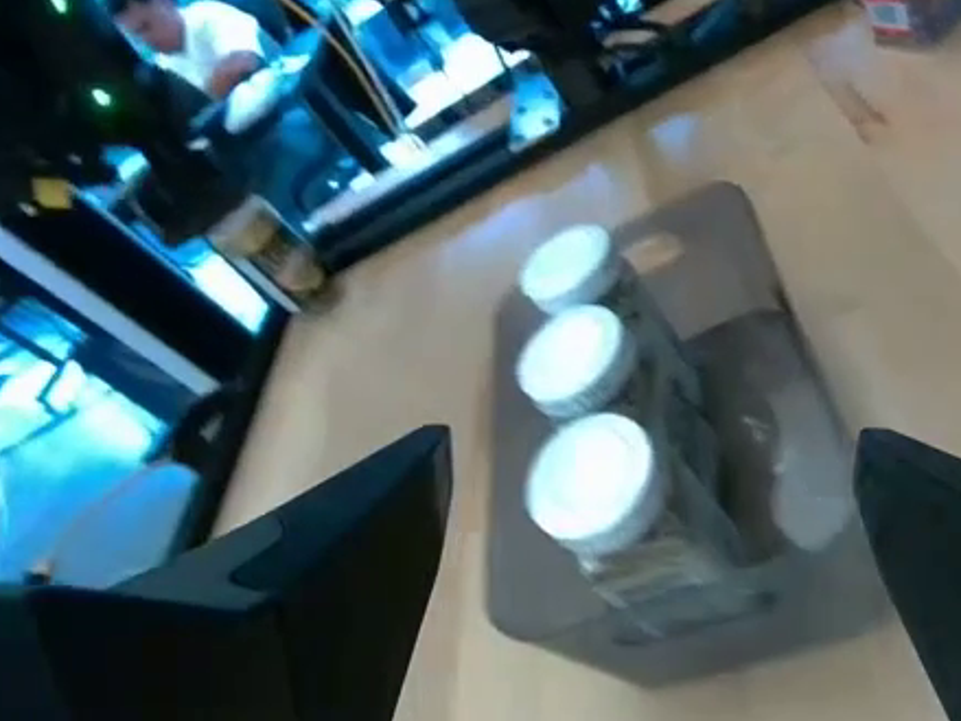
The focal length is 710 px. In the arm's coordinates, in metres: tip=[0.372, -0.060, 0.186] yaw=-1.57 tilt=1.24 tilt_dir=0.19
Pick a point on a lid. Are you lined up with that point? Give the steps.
Lid: pixel (594, 491)
Spot straight below the gripper: below the picture
Gap right in the picture: about -0.049 m
Gap up in the picture: about 0.063 m
Picture right, in the arm's axes = (cos(yaw), sin(yaw)) = (cos(-1.57), sin(-1.57)) = (0.001, -1.000)
Picture up, in the arm's axes = (-sin(yaw), cos(yaw)) = (1.000, 0.001)
Move = gap right * picture right + gap up * picture up = -0.049 * (0.001, -1.000) + 0.063 * (1.000, 0.001) = (0.063, 0.049) m
New position = tip + move = (0.372, -0.060) + (0.063, 0.049) = (0.435, -0.011) m
Length of the move = sqrt(0.063^2 + 0.049^2) = 0.080 m
Lined up (within 0.02 m)? 0.080 >= 0.02, so no
